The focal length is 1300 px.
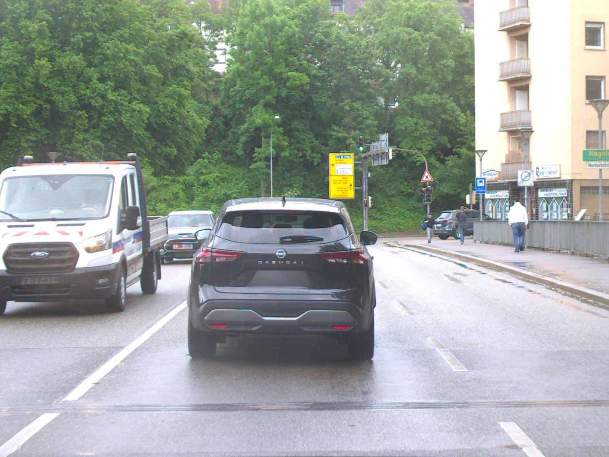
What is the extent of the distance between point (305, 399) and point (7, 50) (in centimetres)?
6398

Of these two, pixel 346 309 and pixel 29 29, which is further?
pixel 29 29

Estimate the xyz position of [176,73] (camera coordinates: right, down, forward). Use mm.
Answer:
(-6829, -8168, 69330)

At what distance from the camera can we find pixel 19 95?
6479cm

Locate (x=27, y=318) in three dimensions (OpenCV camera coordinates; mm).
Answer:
(-3833, 1236, 18115)

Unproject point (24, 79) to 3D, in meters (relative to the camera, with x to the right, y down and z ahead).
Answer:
(-14.17, -7.49, 66.21)

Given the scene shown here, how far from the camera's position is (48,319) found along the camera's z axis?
17.7 meters

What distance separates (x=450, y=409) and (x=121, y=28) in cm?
6189

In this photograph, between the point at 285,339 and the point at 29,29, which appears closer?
the point at 285,339

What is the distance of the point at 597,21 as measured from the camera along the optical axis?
224ft

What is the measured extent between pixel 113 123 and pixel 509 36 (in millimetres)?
24112

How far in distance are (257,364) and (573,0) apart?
197 ft

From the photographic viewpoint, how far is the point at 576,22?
2700 inches

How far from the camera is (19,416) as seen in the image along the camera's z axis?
9.47 m

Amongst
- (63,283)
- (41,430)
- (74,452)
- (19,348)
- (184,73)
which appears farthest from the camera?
(184,73)

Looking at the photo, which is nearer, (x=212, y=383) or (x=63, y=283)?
(x=212, y=383)

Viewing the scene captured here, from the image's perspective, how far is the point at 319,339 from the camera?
11757mm

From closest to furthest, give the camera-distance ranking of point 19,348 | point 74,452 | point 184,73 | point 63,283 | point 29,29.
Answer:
1. point 74,452
2. point 19,348
3. point 63,283
4. point 29,29
5. point 184,73

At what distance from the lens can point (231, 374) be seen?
11913mm

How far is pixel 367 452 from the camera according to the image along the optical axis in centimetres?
837

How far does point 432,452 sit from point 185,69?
65.2 meters

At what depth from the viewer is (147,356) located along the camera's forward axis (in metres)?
12.9

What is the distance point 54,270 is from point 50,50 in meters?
48.8
